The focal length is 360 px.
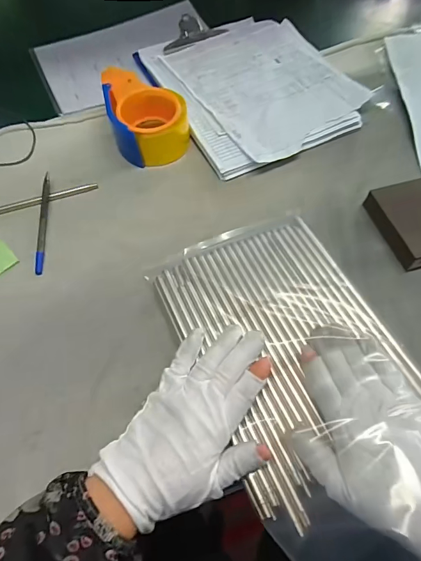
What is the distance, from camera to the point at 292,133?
0.479m

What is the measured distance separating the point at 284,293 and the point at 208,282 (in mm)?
76

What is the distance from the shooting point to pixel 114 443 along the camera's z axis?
0.278 meters

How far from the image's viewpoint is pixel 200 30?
24.25 inches

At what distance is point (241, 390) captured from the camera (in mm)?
291

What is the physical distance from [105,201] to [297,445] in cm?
34.2

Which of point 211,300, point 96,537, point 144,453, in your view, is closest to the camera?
point 96,537

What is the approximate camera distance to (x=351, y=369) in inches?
11.77

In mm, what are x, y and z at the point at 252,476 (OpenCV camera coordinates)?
(32, 150, 276)

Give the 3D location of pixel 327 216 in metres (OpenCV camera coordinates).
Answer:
(0.135, -0.074, 0.415)

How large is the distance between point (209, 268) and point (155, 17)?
0.560m

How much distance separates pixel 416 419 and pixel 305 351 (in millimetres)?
95

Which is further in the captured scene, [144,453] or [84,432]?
[84,432]

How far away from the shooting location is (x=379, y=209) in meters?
0.400

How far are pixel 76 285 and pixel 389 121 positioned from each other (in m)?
0.466

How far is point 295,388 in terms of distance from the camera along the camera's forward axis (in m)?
0.309

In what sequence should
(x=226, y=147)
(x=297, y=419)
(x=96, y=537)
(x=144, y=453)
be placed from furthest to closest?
1. (x=226, y=147)
2. (x=297, y=419)
3. (x=144, y=453)
4. (x=96, y=537)

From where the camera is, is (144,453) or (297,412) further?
(297,412)

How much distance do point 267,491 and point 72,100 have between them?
581 millimetres

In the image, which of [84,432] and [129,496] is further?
[84,432]

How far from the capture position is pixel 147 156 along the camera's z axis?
46.6 cm

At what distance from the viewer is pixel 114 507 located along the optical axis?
23.9cm

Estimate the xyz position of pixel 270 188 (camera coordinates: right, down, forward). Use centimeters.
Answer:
(7.4, -11.2, 44.1)
